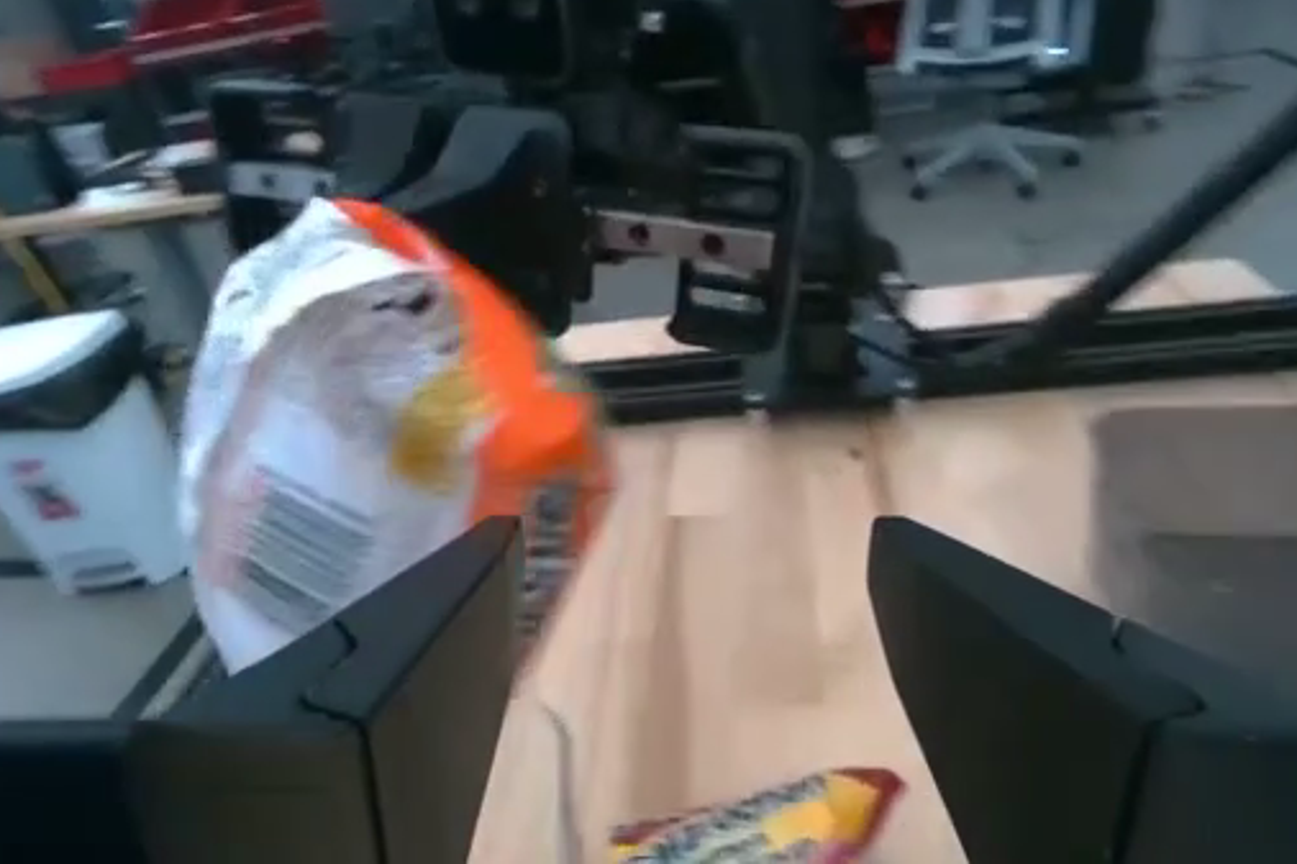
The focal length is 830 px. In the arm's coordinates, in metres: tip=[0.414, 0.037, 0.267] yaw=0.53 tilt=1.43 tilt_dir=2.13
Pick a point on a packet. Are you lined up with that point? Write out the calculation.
Packet: at (393, 419)
Going straight down, the gripper lands: below the picture
Error right in the picture ≈ -0.046 m
Error up in the picture ≈ 0.030 m
Picture right, in the arm's axes = (cos(yaw), sin(yaw)) = (cos(0.53), sin(0.53)) = (0.863, 0.506)
Picture up, in the arm's axes = (-sin(yaw), cos(yaw)) = (-0.506, 0.863)
Move = error right × picture right + error up × picture up = -0.046 × (0.863, 0.506) + 0.030 × (-0.506, 0.863) = (-0.055, 0.003) m
Goal = tip + move = (0.414, 0.037) + (-0.055, 0.003) = (0.359, 0.040) m
Length of the move = √((-0.055)² + 0.003²) = 0.055 m
Lined up (within 0.02 m)? 0.055 ≥ 0.02, so no
